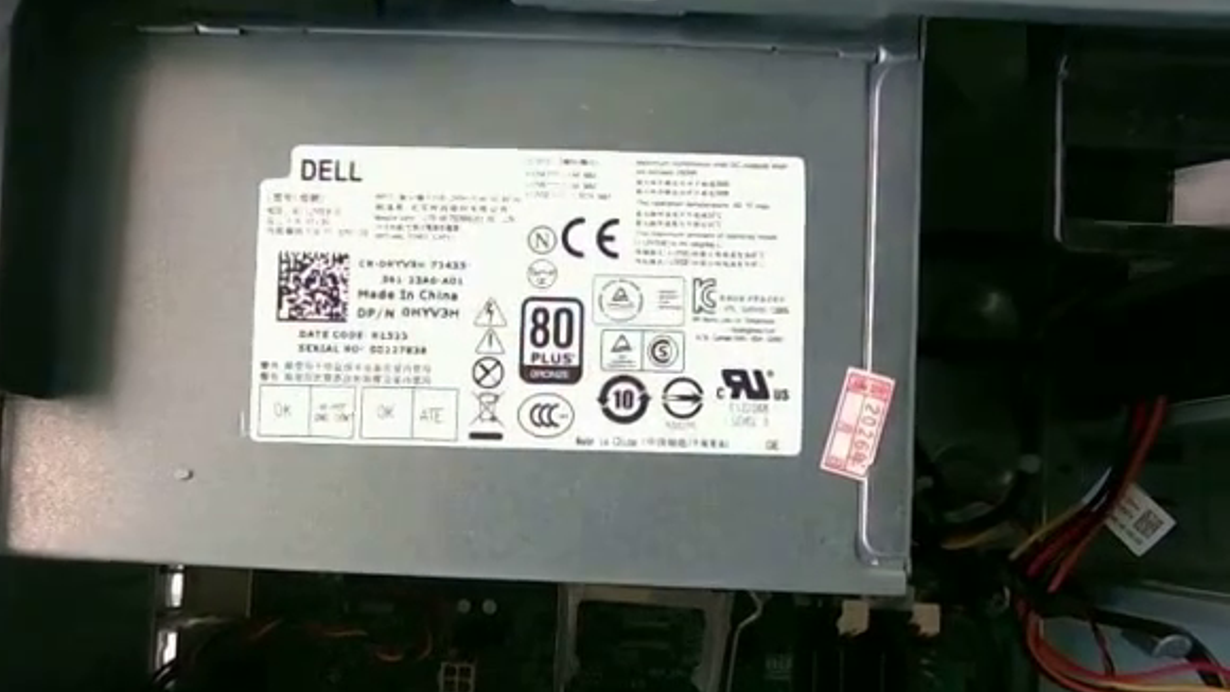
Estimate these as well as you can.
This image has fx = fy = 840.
Edge to edge, how wide is the grey power supply box @ (531, 206)?
a: 139 mm b: 78 mm

b

Measure longest side of the grey power supply box @ (531, 206).
a: 224 mm b: 122 mm

b

What's the depth to the grey power supply box @ (531, 206)?
a: 187 mm b: 468 mm c: 296 mm d: 118 mm

d

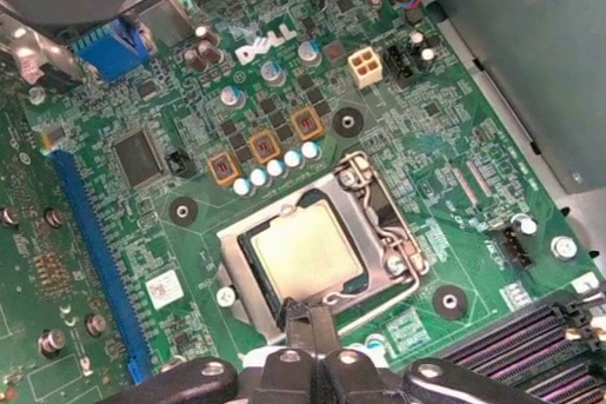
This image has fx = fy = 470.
Edge to edge, how wide is the small white sticker @ (164, 290)? In millimeters, please.

13 mm

What's the depth to the small white sticker @ (164, 290)?
a: 90 mm b: 184 mm c: 44 mm

b

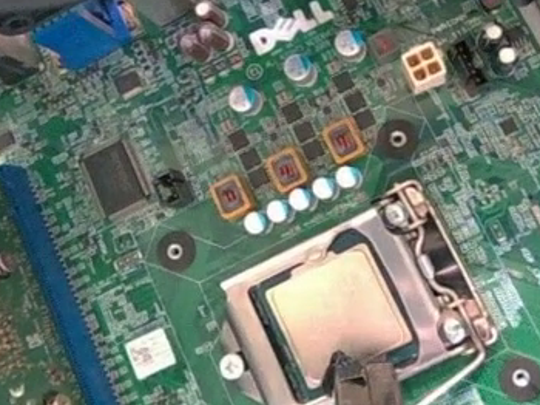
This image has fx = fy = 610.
What's the depth to the small white sticker @ (151, 354)?
a: 183 mm b: 477 mm c: 295 mm d: 113 mm

a

